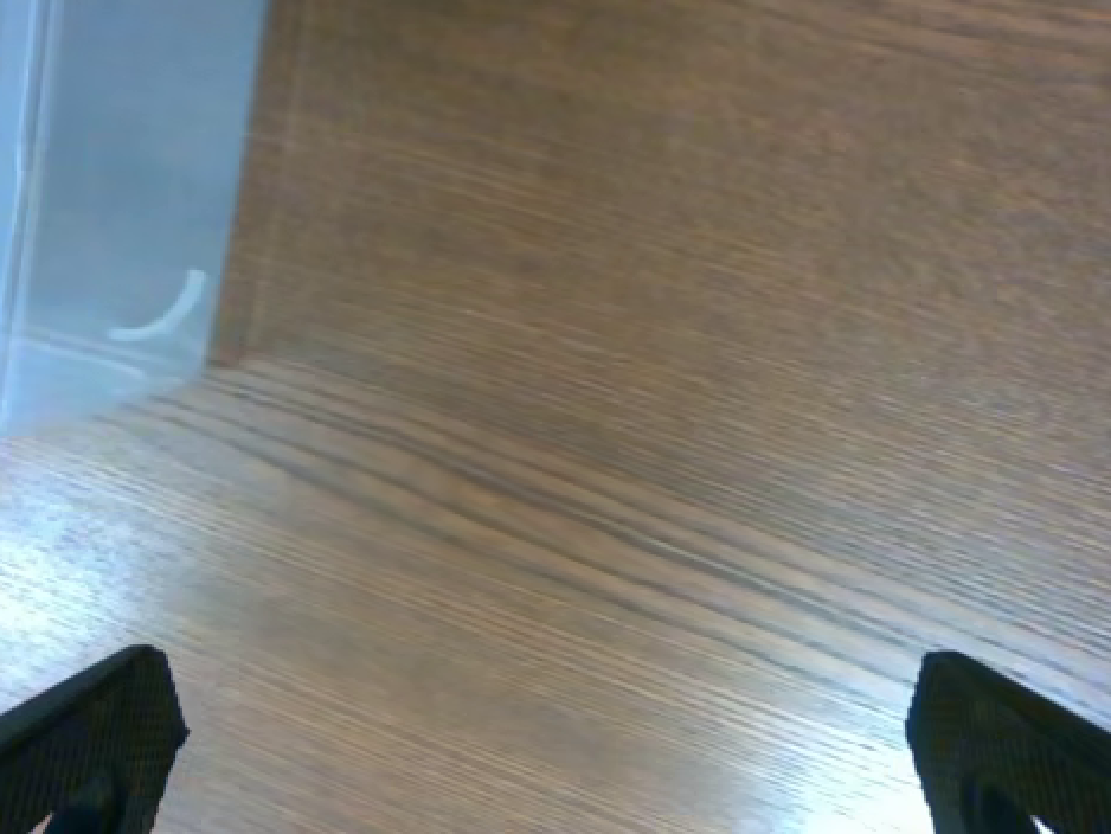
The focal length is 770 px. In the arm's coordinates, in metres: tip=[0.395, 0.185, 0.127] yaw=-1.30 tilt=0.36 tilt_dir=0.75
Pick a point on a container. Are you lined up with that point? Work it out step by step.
Container: at (17, 110)
Going straight down, the gripper lands at: (615, 472)
Offset right in the image ≈ -0.101 m
Offset up in the image ≈ 0.083 m
Image right, in the arm's axes = (cos(yaw), sin(yaw)) = (cos(-1.30), sin(-1.30)) = (0.267, -0.964)
Image up, in the arm's axes = (-sin(yaw), cos(yaw)) = (0.964, 0.267)
Move = offset right * image right + offset up * image up = -0.101 * (0.267, -0.964) + 0.083 * (0.964, 0.267) = (0.053, 0.120) m
Goal = tip + move = (0.395, 0.185) + (0.053, 0.120) = (0.448, 0.305) m
Distance to move = sqrt(0.053^2 + 0.120^2) = 0.131 m
Lined up (within 0.02 m)? 0.131 >= 0.02, so no
